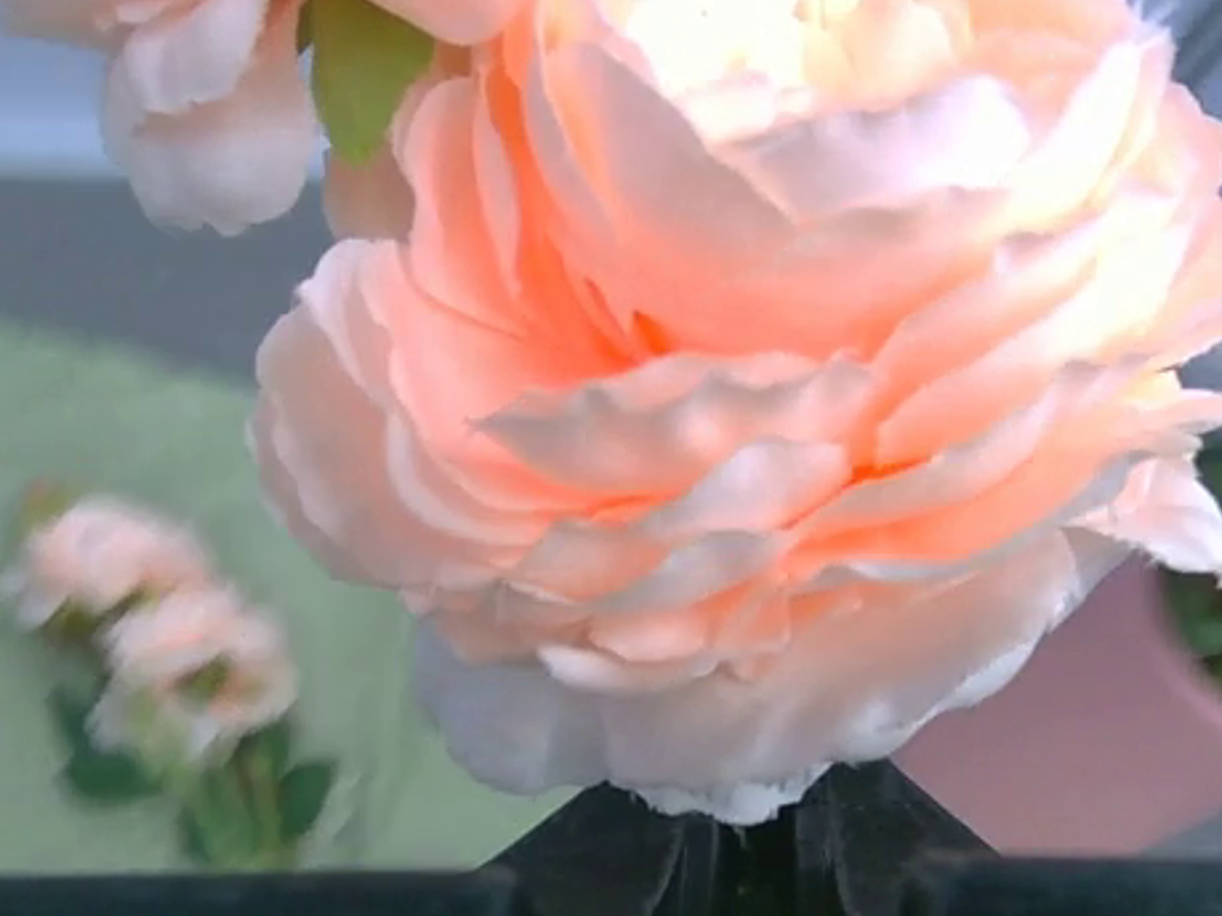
From the image, the width of the peach bloom located at (107, 555) is estimated at 0.045 meters.
Physically, the peach bloom located at (107, 555) is about 0.075 meters in length.
The distance between the camera and the flower located at (733, 422) comes out to 0.071 meters.
